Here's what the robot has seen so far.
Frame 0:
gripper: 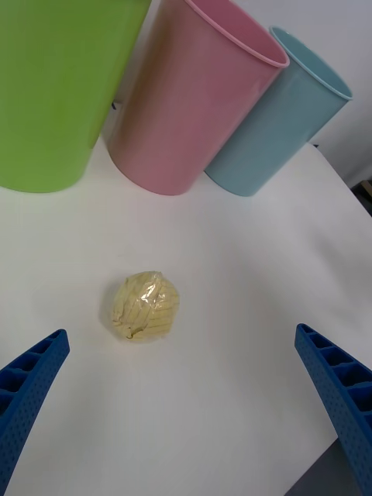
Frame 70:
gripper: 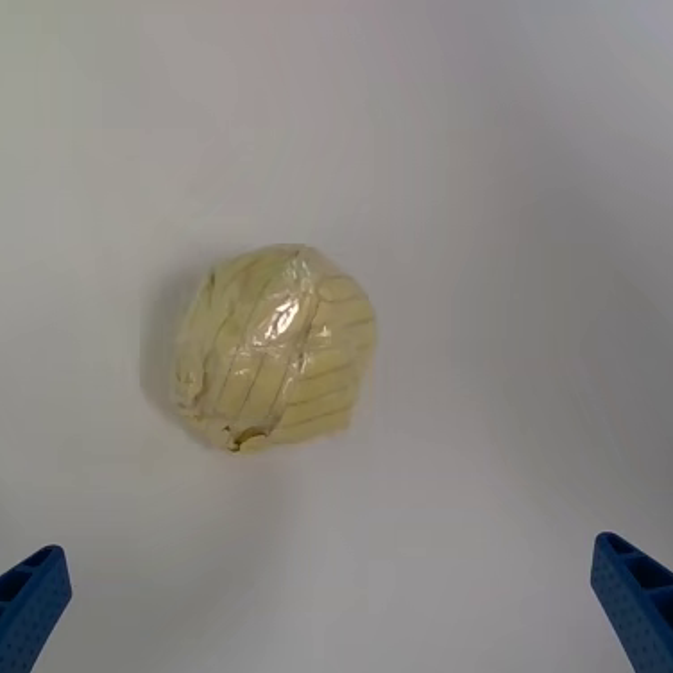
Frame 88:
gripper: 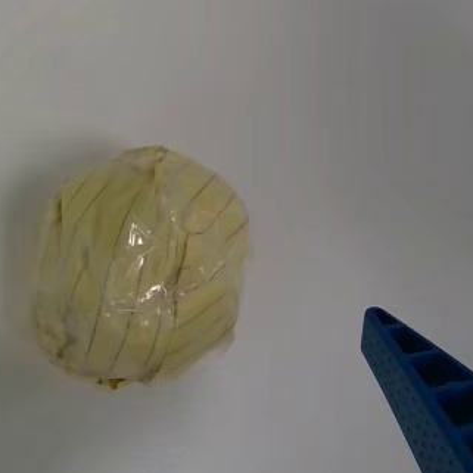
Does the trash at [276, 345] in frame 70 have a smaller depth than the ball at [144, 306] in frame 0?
Yes
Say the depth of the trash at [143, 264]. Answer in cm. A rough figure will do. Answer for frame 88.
14 cm
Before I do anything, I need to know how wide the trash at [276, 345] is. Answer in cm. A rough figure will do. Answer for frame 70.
6 cm
